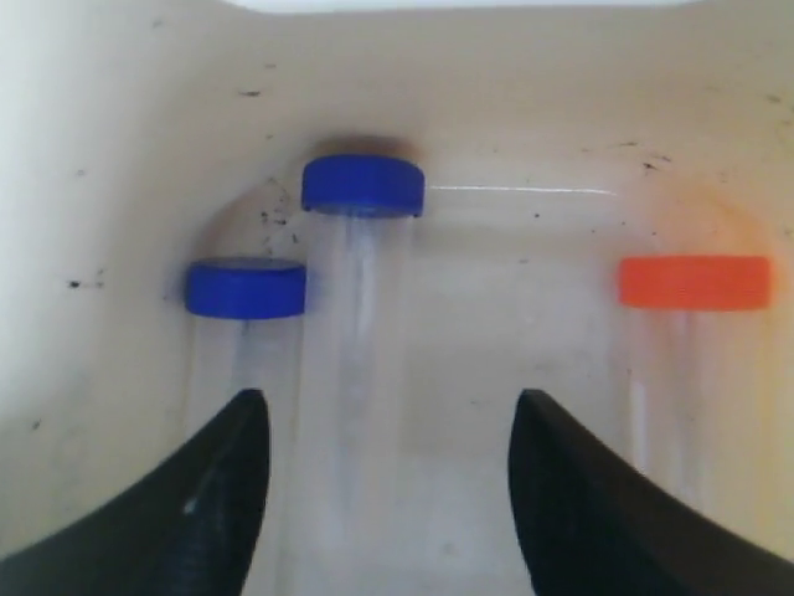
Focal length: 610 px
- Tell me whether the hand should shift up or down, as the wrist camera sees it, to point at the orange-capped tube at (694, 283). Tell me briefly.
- Up in the wrist-cam view.
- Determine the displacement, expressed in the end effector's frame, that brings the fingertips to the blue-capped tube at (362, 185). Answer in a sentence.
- Shift 0.7 cm left, 3.8 cm up and 5.3 cm forward.
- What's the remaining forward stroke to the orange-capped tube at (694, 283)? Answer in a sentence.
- The orange-capped tube at (694, 283) is 4.7 cm ahead.
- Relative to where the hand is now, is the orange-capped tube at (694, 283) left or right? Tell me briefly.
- Easy: right.
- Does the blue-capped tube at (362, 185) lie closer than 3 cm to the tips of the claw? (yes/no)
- No
